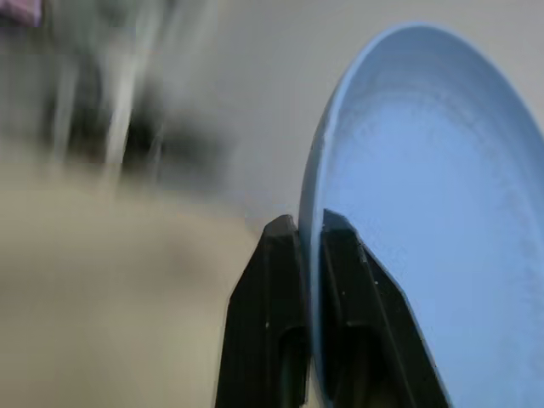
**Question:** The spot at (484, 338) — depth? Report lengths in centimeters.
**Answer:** Approx. 14.9 cm.

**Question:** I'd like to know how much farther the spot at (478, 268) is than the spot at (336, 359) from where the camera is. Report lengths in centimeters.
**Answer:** Approx. 9.5 cm.

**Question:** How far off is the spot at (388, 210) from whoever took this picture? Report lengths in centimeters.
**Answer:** Approx. 12.8 cm.

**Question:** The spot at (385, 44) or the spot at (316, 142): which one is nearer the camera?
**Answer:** The spot at (316, 142).

